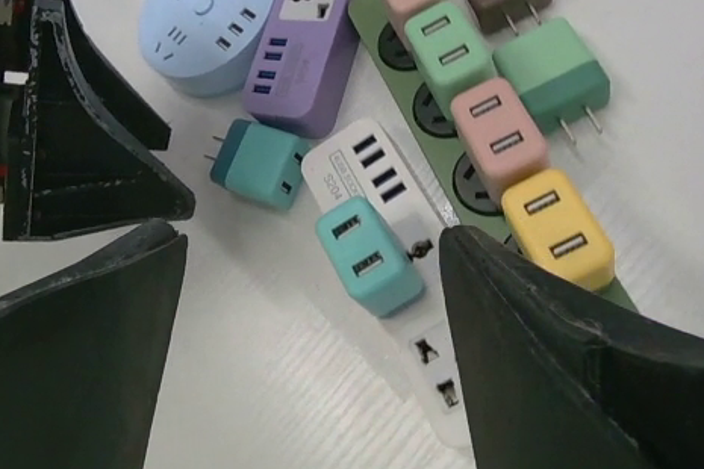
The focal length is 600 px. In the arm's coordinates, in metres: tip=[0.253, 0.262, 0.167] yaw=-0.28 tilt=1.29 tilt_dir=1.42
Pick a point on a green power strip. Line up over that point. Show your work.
Green power strip: at (436, 136)
Spot straight below the gripper: (436, 307)
Gap right in the picture ≈ 0.004 m
Gap up in the picture ≈ 0.082 m
Picture right, in the arm's axes = (cos(yaw), sin(yaw)) = (cos(-0.28), sin(-0.28)) = (0.961, -0.276)
Picture up, in the arm's axes = (-sin(yaw), cos(yaw)) = (0.276, 0.961)
Move = gap right * picture right + gap up * picture up = 0.004 * (0.961, -0.276) + 0.082 * (0.276, 0.961) = (0.026, 0.078) m
New position = tip + move = (0.253, 0.262) + (0.026, 0.078) = (0.279, 0.340) m
Distance to move = sqrt(0.026^2 + 0.078^2) = 0.082 m
Lined up already (within 0.02 m)? 0.082 >= 0.02, so no
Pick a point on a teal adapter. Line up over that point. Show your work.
Teal adapter: at (376, 270)
Spot straight below the gripper: (436, 307)
Gap right in the picture ≈ -0.013 m
Gap up in the picture ≈ 0.009 m
Picture right, in the arm's axes = (cos(yaw), sin(yaw)) = (cos(-0.28), sin(-0.28)) = (0.961, -0.276)
Picture up, in the arm's axes = (-sin(yaw), cos(yaw)) = (0.276, 0.961)
Move = gap right * picture right + gap up * picture up = -0.013 * (0.961, -0.276) + 0.009 * (0.276, 0.961) = (-0.010, 0.012) m
New position = tip + move = (0.253, 0.262) + (-0.010, 0.012) = (0.243, 0.274) m
Distance to move = sqrt((-0.010)^2 + 0.012^2) = 0.016 m
Lined up already (within 0.02 m)? 0.016 < 0.02, so yes
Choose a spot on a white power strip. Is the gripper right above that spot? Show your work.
White power strip: at (359, 162)
Spot straight below the gripper: (436, 307)
Gap right in the picture ≈ -0.035 m
Gap up in the picture ≈ 0.074 m
Picture right, in the arm's axes = (cos(yaw), sin(yaw)) = (cos(-0.28), sin(-0.28)) = (0.961, -0.276)
Picture up, in the arm's axes = (-sin(yaw), cos(yaw)) = (0.276, 0.961)
Move = gap right * picture right + gap up * picture up = -0.035 * (0.961, -0.276) + 0.074 * (0.276, 0.961) = (-0.013, 0.081) m
New position = tip + move = (0.253, 0.262) + (-0.013, 0.081) = (0.240, 0.343) m
Distance to move = sqrt((-0.013)^2 + 0.081^2) = 0.082 m
Lined up (within 0.02 m)? 0.082 >= 0.02, so no
